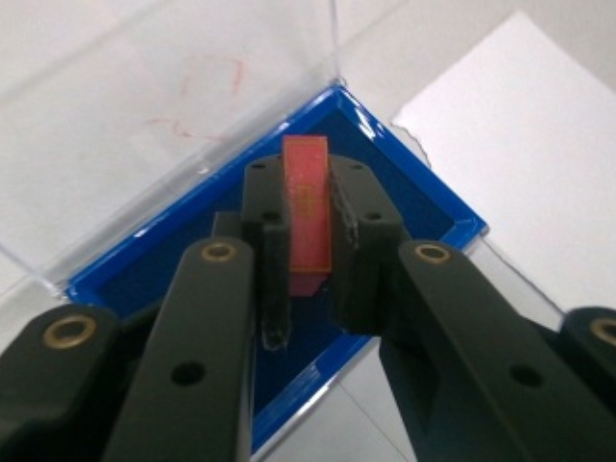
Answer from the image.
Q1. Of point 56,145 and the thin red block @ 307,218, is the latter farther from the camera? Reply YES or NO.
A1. NO

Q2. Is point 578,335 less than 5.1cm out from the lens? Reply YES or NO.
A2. NO

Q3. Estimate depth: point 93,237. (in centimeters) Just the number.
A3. 15.7

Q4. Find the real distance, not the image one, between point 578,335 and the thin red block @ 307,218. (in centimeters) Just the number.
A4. 6.1

